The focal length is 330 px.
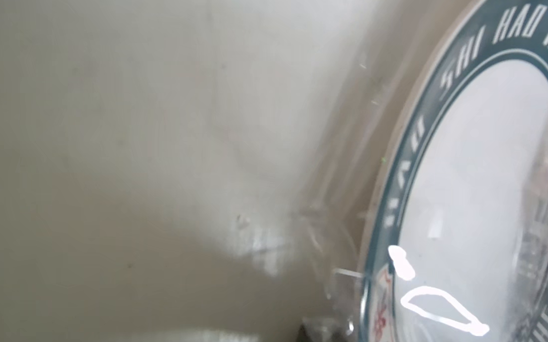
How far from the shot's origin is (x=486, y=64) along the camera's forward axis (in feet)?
0.317

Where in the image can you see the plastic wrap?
(342, 284)

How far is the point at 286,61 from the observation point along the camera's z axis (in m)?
0.073

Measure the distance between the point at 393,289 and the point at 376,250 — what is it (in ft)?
0.066

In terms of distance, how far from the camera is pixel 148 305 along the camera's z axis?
7.4cm

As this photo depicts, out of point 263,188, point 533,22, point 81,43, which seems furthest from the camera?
point 533,22

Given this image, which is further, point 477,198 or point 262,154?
point 477,198

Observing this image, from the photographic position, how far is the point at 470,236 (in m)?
0.122

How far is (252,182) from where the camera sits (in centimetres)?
7.8

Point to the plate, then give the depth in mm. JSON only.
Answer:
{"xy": [474, 185], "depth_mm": 116}

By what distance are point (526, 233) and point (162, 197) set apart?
0.167 m

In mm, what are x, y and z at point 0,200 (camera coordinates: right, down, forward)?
(-41, 4, 58)

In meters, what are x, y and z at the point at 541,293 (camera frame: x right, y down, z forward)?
(0.154, 0.066, 0.175)

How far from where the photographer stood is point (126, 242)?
0.069 metres

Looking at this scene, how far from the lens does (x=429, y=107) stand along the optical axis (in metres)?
0.088

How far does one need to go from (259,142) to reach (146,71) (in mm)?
26

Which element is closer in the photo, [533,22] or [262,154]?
[262,154]

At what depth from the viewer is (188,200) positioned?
0.237 ft

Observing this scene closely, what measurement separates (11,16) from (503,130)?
14.0cm
